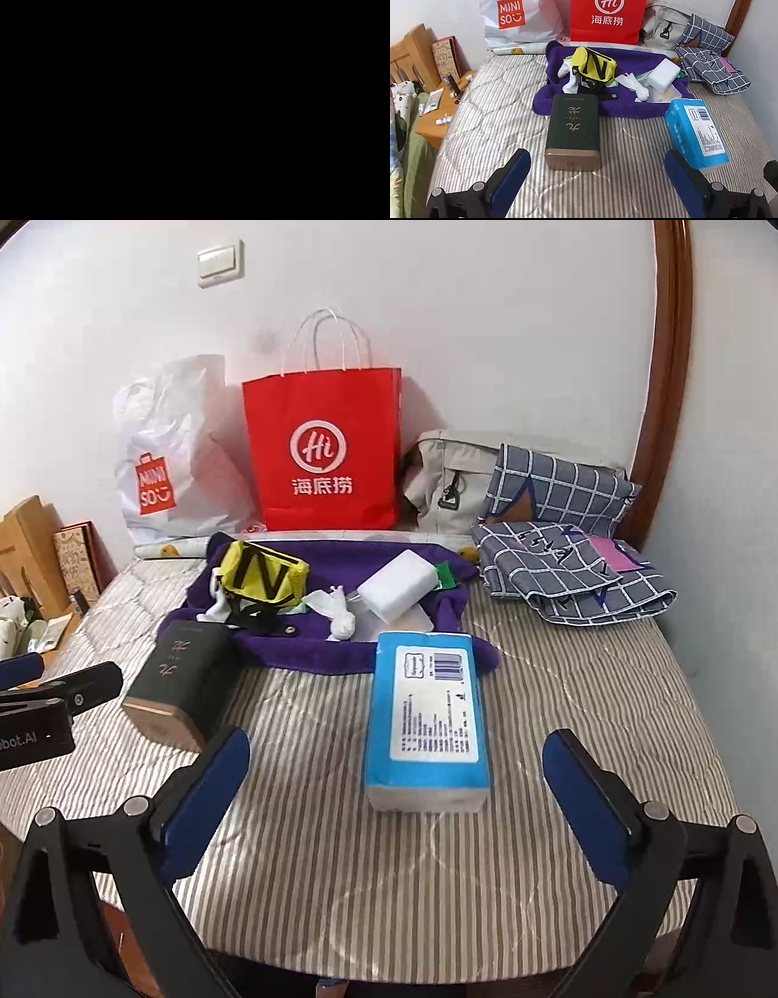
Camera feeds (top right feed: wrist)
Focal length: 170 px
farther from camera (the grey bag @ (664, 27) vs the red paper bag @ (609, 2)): the grey bag
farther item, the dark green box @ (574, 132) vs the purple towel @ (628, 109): the purple towel
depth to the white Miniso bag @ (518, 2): 35 centimeters
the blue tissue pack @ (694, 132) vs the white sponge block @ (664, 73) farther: the white sponge block
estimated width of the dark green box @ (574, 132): 8 centimeters
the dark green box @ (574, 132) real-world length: 13 centimeters
